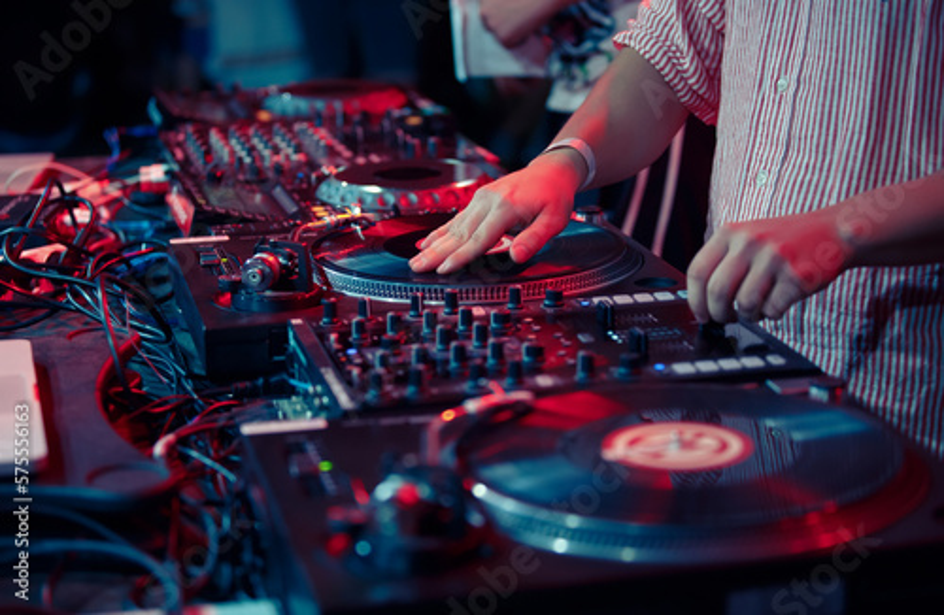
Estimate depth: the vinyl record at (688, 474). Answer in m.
1.135 m
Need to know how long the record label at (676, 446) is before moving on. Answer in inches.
4.0 in
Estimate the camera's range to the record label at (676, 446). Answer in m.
1.173 m
